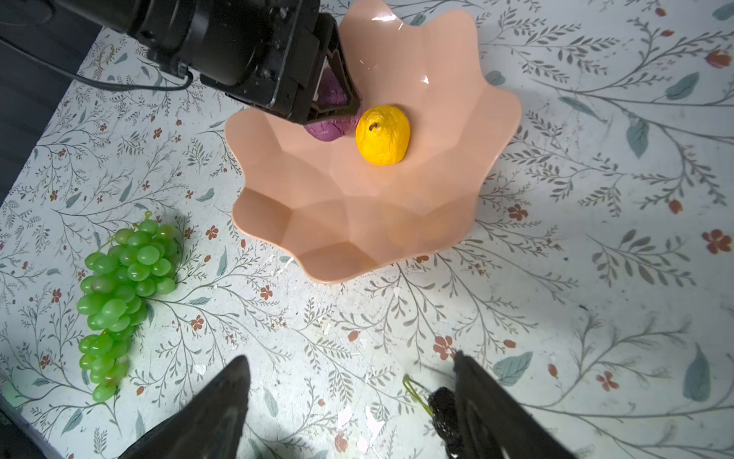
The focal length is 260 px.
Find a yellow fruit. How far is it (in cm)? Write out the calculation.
Location: (383, 128)
Edges: (356, 135), (410, 135)
Size in pixels = 410 - 356 = 54 px
Physical size ≈ 5.0 cm
Depth = focal length × physical size / size in pixels = 260 × 5.0 / 54 = 24.1 cm
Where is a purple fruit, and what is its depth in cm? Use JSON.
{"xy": [330, 129], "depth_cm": 24.1}
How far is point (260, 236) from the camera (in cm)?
22.0
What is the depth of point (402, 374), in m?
0.218
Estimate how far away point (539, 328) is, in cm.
20.1
